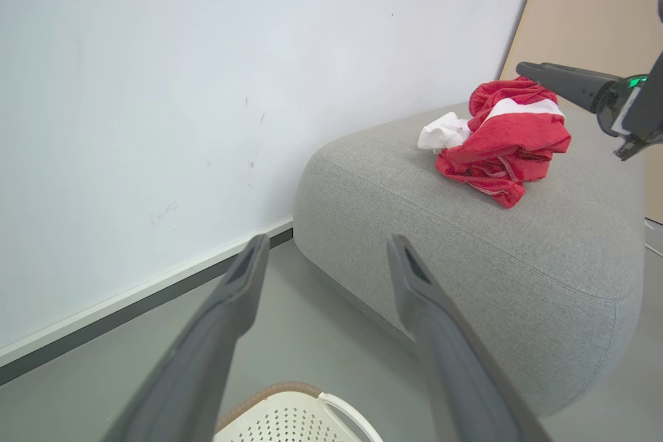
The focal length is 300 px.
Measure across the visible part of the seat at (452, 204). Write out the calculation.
Real size ≈ 51.0 cm
Endpoints: (334, 140), (640, 307)
Size in the image = √((640 − 334)² + (307 − 140)²) = 349 px
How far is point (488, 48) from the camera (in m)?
1.14
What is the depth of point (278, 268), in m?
0.75
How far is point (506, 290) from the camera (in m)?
0.38
